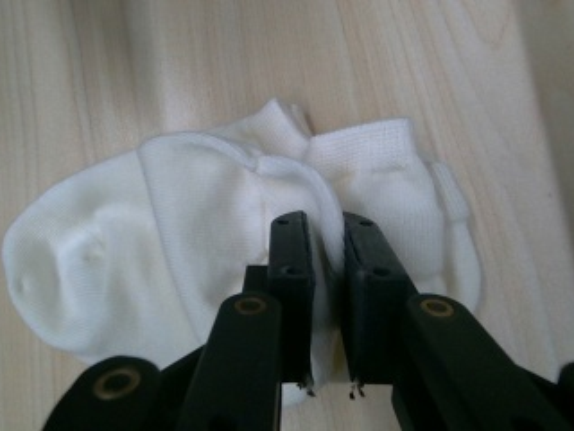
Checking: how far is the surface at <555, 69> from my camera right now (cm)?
Roughly 12.8 centimeters.
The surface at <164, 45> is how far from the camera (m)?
Roughly 0.153 meters.
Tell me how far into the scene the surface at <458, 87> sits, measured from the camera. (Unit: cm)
Roughly 13.3 centimeters.
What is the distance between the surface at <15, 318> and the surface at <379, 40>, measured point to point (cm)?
Roughly 17.4 centimeters.
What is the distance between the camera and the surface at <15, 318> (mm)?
Roughly 151 millimeters.
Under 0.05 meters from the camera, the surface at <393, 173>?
No.
